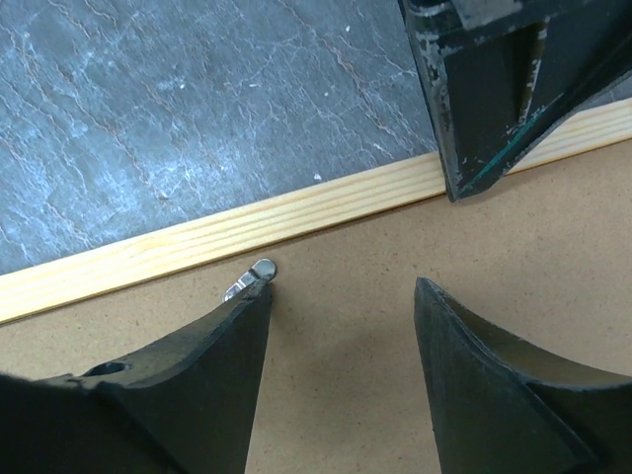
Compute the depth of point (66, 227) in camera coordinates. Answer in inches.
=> 6.5 inches, roughly.
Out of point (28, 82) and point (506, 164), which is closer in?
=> Should be point (506, 164).
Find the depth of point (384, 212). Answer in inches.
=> Around 6.3 inches.
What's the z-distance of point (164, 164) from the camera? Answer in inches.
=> Depth: 6.6 inches.
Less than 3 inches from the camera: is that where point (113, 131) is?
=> no
